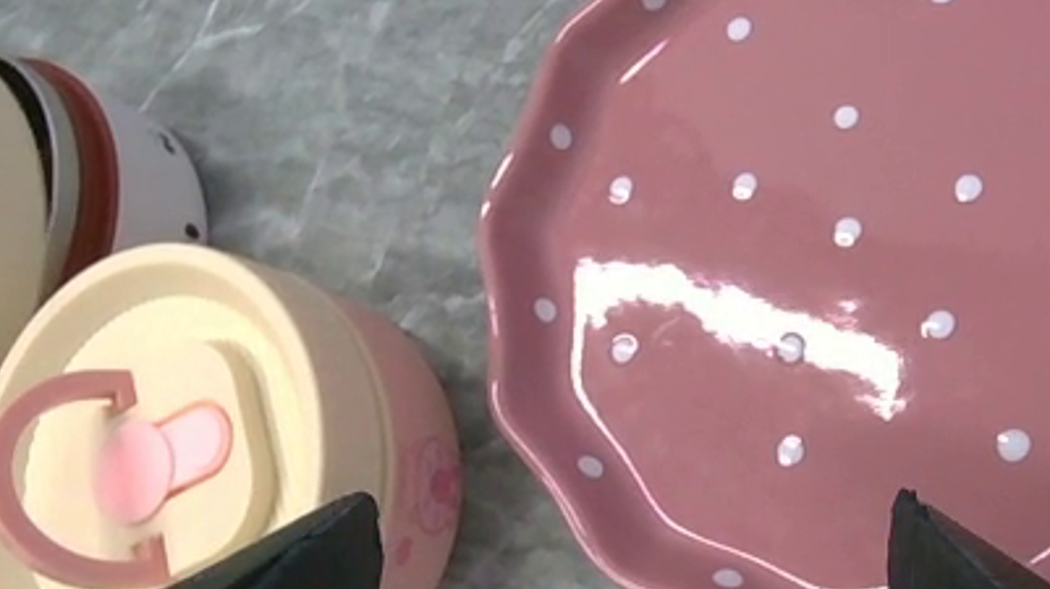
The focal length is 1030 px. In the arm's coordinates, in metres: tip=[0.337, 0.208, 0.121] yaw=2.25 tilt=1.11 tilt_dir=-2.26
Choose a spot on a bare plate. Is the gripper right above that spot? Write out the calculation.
Bare plate: pixel (907, 218)
Going straight down, the gripper lands at: (809, 552)
Offset right in the picture ≈ 0.026 m
Offset up in the picture ≈ 0.078 m
Picture right, in the arm's axes = (cos(yaw), sin(yaw)) = (cos(2.25), sin(2.25)) = (-0.628, 0.778)
Picture up, in the arm's axes = (-sin(yaw), cos(yaw)) = (-0.778, -0.628)
Move = offset right × picture right + offset up × picture up = 0.026 × (-0.628, 0.778) + 0.078 × (-0.778, -0.628) = (-0.077, -0.029) m
Target = tip + move = (0.337, 0.208) + (-0.077, -0.029) = (0.260, 0.179) m
Length of the move = √((-0.077)² + (-0.029)²) = 0.082 m
Lined up (within 0.02 m)? 0.082 ≥ 0.02, so no
